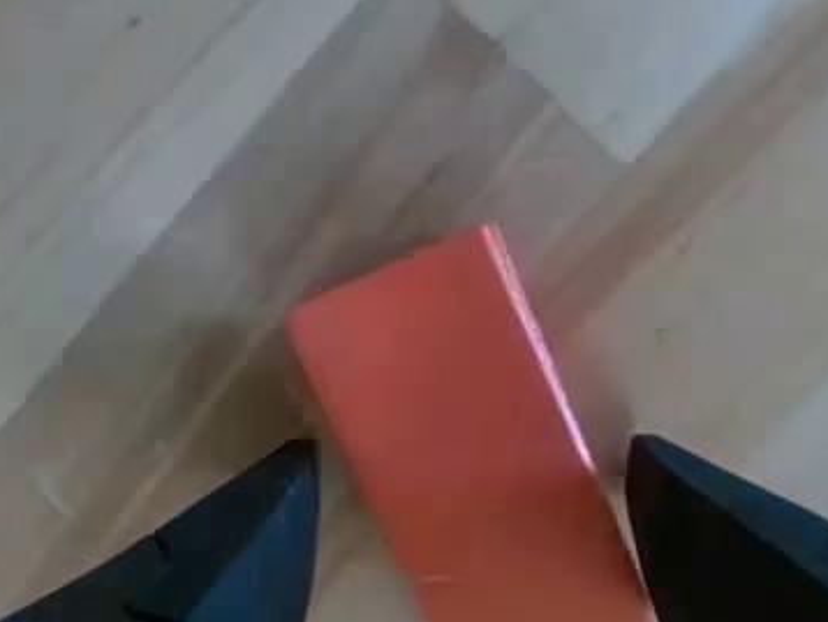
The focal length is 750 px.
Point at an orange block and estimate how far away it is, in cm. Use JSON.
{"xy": [419, 345], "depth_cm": 9.7}
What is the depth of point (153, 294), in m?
0.108
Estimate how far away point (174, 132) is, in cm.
10.6
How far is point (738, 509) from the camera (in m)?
0.080
